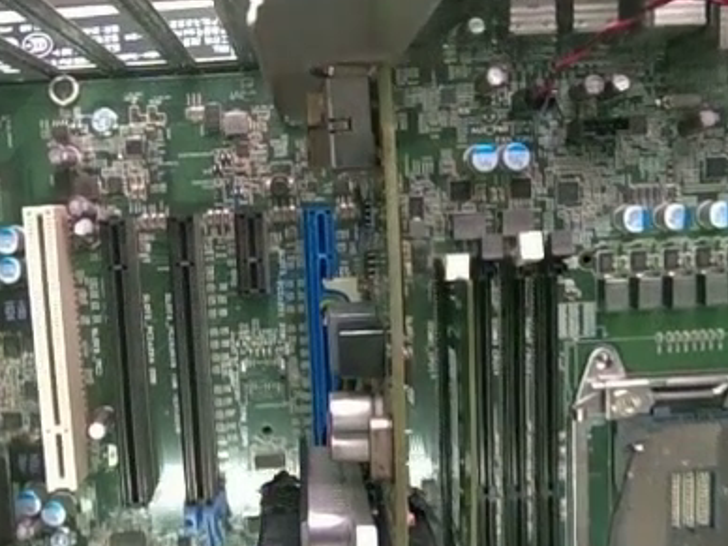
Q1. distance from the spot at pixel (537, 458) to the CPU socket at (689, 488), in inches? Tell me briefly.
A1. 2.0 inches

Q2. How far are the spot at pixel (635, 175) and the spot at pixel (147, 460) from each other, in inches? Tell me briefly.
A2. Approximately 6.9 inches.

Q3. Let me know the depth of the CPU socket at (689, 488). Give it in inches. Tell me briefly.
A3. 9.6 inches, roughly.

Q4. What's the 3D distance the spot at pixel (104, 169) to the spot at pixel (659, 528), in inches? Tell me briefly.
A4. Approximately 8.2 inches.

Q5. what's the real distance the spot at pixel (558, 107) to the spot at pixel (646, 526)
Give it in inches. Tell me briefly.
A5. Approximately 5.4 inches.

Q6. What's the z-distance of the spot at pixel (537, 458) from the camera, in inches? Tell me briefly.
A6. Around 9.4 inches.

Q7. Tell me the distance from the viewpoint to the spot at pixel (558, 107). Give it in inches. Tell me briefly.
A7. Roughly 9.0 inches from the viewpoint.

